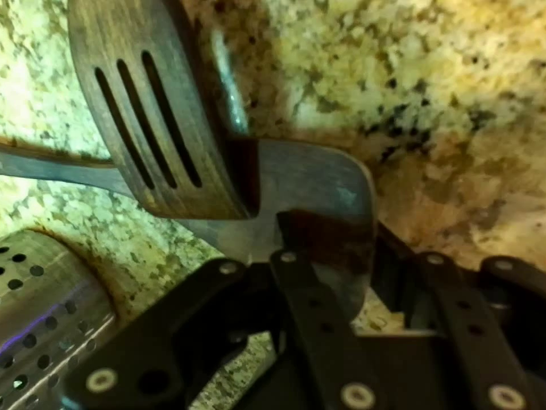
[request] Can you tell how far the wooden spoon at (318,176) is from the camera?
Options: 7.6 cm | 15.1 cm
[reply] 15.1 cm
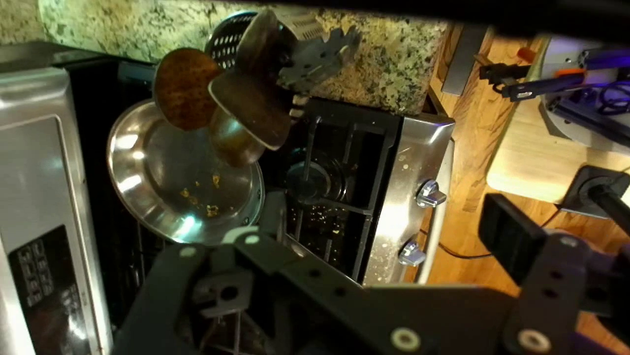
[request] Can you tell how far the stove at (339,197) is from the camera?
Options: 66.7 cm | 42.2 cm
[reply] 66.7 cm
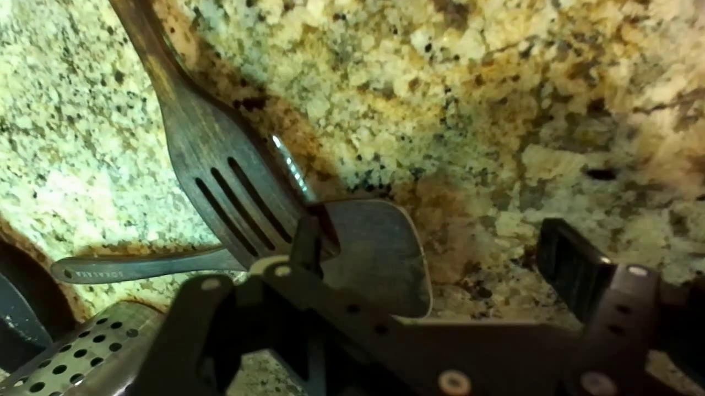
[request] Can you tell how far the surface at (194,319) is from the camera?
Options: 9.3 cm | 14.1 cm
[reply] 9.3 cm
